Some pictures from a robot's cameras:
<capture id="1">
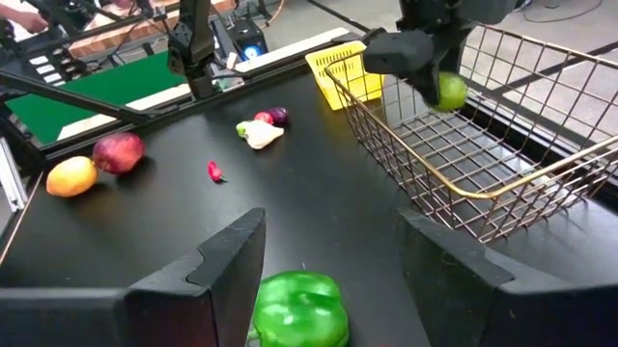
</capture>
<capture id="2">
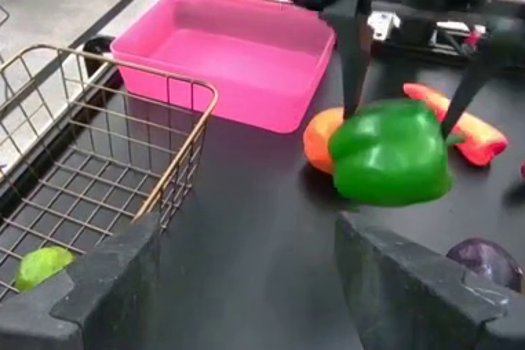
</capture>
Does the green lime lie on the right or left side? left
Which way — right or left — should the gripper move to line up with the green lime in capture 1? right
